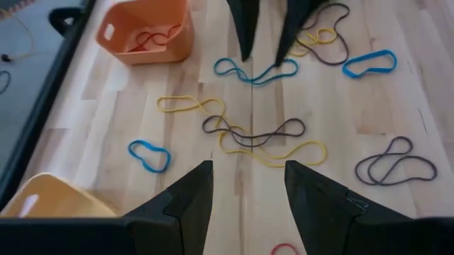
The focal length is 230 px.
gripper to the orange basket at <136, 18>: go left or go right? left
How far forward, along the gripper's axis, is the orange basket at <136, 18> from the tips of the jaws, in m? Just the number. 0.373
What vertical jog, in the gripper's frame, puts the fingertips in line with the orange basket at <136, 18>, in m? 0.106 up
